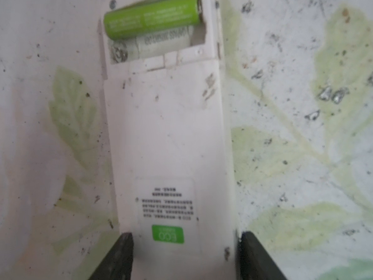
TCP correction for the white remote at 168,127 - 7 millimeters to the left, 48 millimeters up
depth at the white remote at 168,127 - 87 millimeters
